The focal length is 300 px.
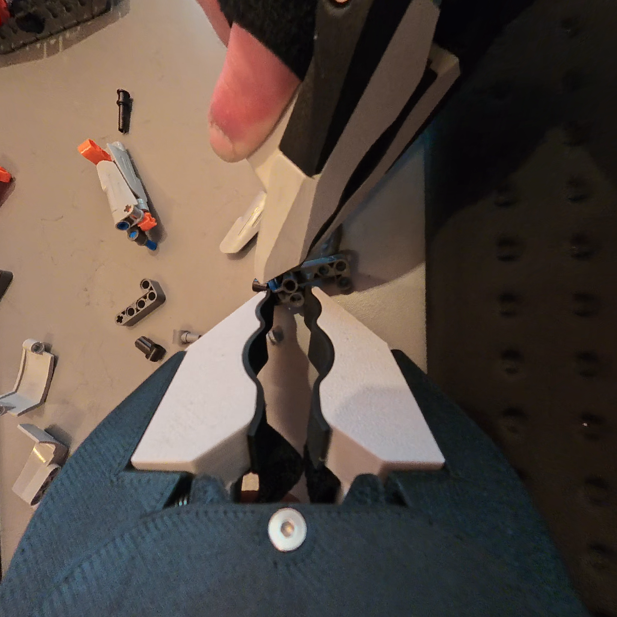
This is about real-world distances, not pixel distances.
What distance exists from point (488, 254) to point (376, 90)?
80 mm

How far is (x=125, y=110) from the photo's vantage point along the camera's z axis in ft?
0.62

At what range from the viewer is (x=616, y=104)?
0.402ft

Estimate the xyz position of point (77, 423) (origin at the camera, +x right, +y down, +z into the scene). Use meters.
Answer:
(-0.142, 0.071, 0.174)

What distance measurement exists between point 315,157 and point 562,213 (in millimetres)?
102

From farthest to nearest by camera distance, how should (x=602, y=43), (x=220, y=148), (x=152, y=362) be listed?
(x=152, y=362) > (x=602, y=43) > (x=220, y=148)

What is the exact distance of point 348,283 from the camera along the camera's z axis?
15.1cm

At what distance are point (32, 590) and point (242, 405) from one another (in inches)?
1.76

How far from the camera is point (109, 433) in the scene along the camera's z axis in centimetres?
6.5

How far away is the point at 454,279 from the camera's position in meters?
0.13

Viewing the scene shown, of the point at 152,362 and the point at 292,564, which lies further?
the point at 152,362

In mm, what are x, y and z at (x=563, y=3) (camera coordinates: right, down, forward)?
(99, -119, 130)

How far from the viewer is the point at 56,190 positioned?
0.646 feet

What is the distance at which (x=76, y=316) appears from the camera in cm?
18.3

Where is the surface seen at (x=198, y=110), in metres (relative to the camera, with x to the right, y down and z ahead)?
(-0.067, -0.119, 0.182)

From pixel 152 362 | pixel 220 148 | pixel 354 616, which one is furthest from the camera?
pixel 152 362

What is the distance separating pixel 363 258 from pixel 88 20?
0.25m

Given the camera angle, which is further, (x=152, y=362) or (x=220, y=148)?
(x=152, y=362)

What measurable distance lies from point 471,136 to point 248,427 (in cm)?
14.1

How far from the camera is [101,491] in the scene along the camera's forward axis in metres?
0.05

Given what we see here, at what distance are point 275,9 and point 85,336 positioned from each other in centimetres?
19.2

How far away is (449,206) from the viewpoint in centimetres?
13.2

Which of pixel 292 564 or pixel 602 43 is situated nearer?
pixel 292 564
